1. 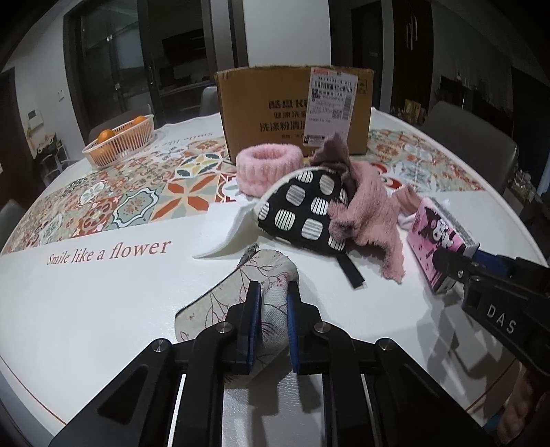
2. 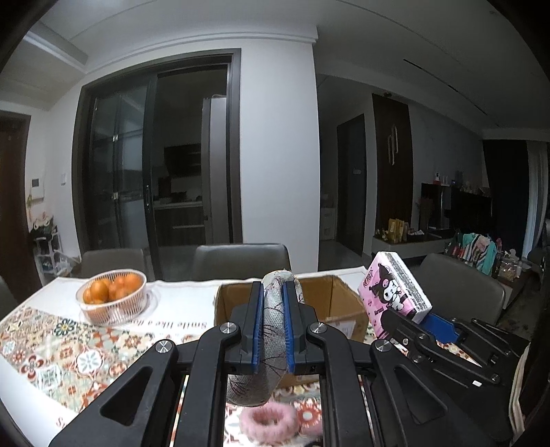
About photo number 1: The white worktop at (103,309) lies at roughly 150 mm from the camera.
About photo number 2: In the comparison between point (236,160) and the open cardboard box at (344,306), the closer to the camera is the open cardboard box at (344,306).
